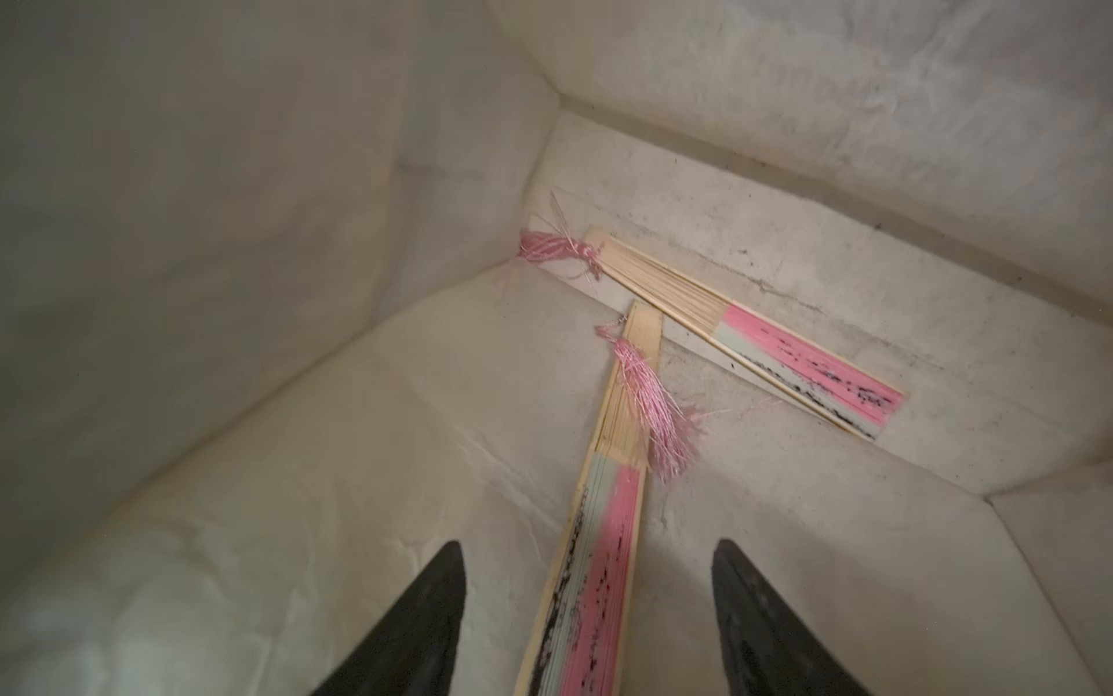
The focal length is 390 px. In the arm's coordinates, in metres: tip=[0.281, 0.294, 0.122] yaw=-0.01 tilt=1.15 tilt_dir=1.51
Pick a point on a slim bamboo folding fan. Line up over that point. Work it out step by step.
Slim bamboo folding fan: at (806, 370)
Spot straight below the gripper: (549, 613)
Gap right in the image ≈ 0.147 m
Gap up in the image ≈ 0.116 m
Image right, in the arm's axes = (cos(yaw), sin(yaw)) = (cos(-0.01), sin(-0.01)) = (1.000, -0.010)
Image up, in the arm's axes = (-sin(yaw), cos(yaw)) = (0.010, 1.000)
Move = gap right × image right + gap up × image up = 0.147 × (1.000, -0.010) + 0.116 × (0.010, 1.000) = (0.148, 0.115) m
Goal = tip + move = (0.281, 0.294) + (0.148, 0.115) = (0.429, 0.409) m
Length of the move = √(0.148² + 0.115²) = 0.187 m
Lined up before the move (within 0.02 m)? 0.187 ≥ 0.02, so no
